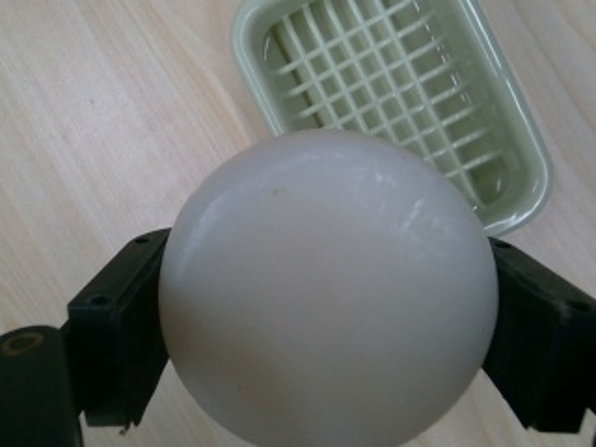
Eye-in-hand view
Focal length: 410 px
1. Tell me how far into the scene the smooth white ball at (x=328, y=287) sits, measured from the camera. Give it in metres. Answer in JSON.
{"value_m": 0.072}
2. Depth-wise, which is further back, pixel (x=345, y=311) or pixel (x=572, y=278)? Answer in JSON.
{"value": "pixel (x=572, y=278)"}
3. Estimate the distance from the camera to the soap dish at (x=403, y=103). Give it in metres. Answer in JSON.
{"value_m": 0.165}
4. What is the distance between the camera and pixel (x=172, y=30), in metres? Answer in JSON.
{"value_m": 0.181}
5. Is pixel (x=293, y=82) more distant from the camera than 0.3 m? Answer in JSON.
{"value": false}
6. Please compute the straight-line distance between pixel (x=345, y=311) and the smooth white ball at (x=328, y=287). Give it in metres. Answer in JSON.
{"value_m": 0.005}
7. Is pixel (x=149, y=79) in excess of 0.4 m from the lens? Answer in JSON.
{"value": false}
8. What's the distance to pixel (x=162, y=19) from the camera position, in metres? Answer in JSON.
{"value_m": 0.181}
